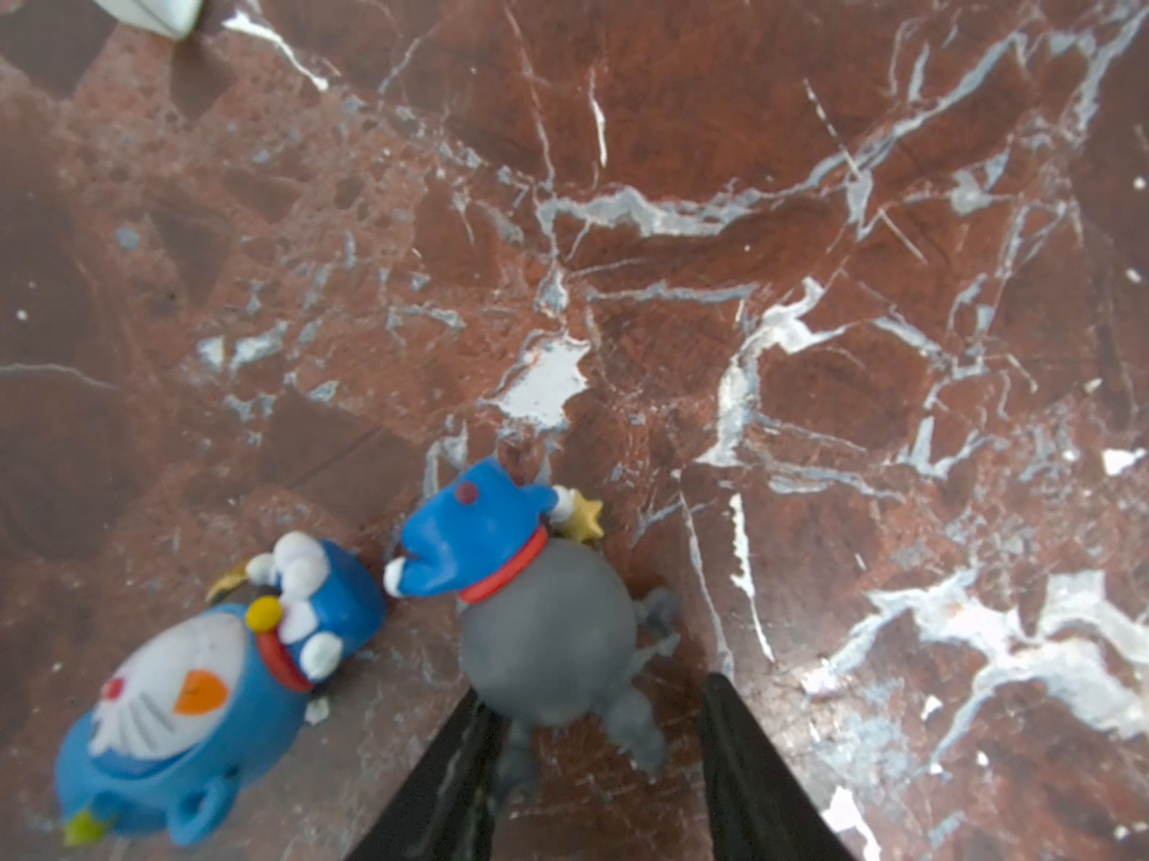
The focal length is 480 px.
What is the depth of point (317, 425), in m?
0.101
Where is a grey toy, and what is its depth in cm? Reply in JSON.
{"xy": [553, 659], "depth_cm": 7.5}
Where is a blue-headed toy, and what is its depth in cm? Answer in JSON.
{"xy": [194, 722], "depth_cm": 7.4}
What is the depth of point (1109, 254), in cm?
10.1
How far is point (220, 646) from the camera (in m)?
0.080
